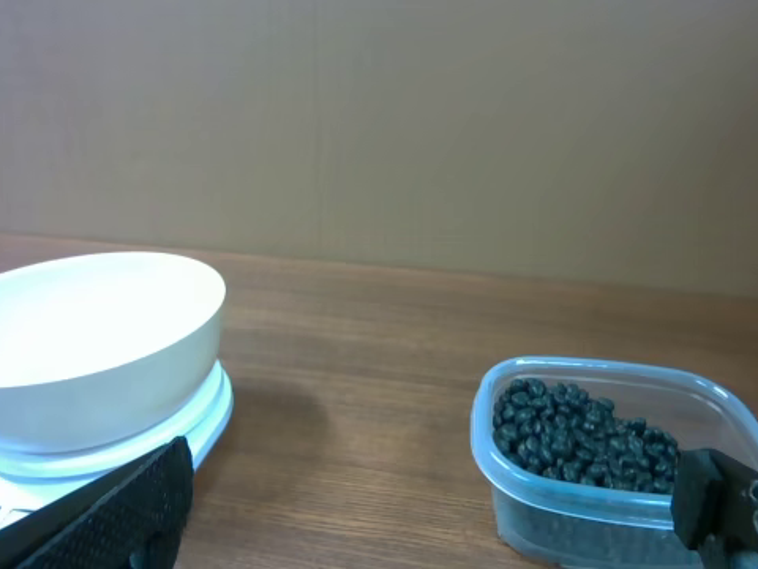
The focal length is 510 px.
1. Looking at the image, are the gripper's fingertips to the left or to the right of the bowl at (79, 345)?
right
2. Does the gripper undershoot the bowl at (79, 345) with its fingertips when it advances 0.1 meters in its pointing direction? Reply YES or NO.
YES
